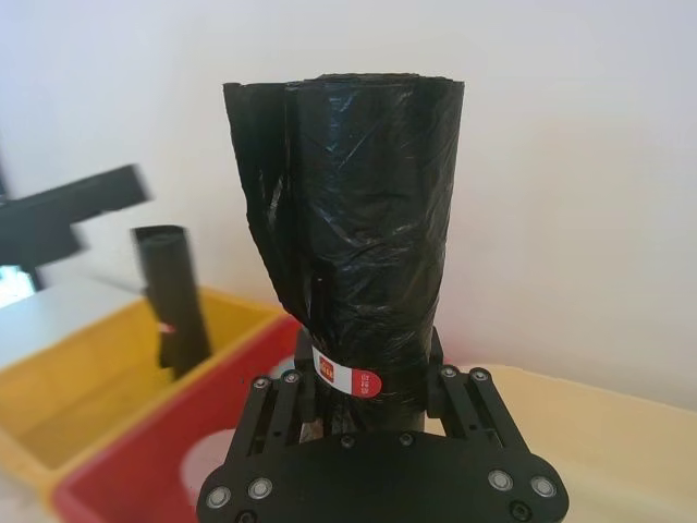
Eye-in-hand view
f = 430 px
Of the surface at (x=594, y=455) and the surface at (x=662, y=50), the one nearer the lens is the surface at (x=662, y=50).
Relative to the camera, the surface at (x=520, y=129) sits at a depth of 0.291m.
In the real scene, the surface at (x=566, y=348) and the surface at (x=471, y=205) are separated by 0.138m, point to point.
The range from the camera to the surface at (x=183, y=455) is 0.344m.
The distance from the camera to the surface at (x=587, y=460) comes out to 0.316m.
The camera sees the surface at (x=471, y=205) at a depth of 0.336m.
The distance from the camera to the surface at (x=566, y=348) comes out to 0.341m.
